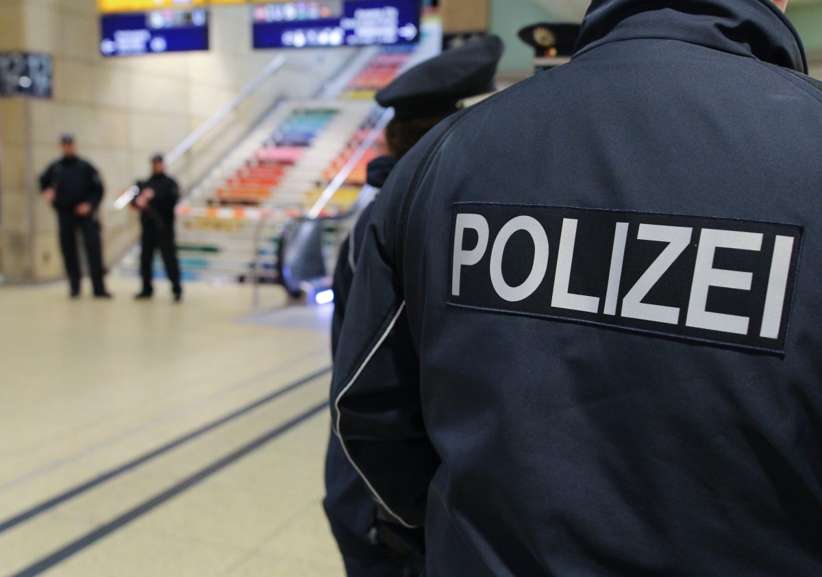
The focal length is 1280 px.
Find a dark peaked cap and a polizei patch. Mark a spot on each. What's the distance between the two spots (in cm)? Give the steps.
Dark peaked cap: at (444, 81), depth ≈ 223.6 cm
Polizei patch: at (628, 272), depth ≈ 145.8 cm
Gap in the image plane ≈ 39.4 cm
Depth gap = 223.6 - 145.8 = 77.8 cm
Straight-line distance = sqrt(gap in the image plane^2 + depth gap^2) = sqrt(39.4^2 + 77.8^2) = 87.2 cm
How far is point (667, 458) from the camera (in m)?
1.43
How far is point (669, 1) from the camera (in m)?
1.50
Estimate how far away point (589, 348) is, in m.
1.46
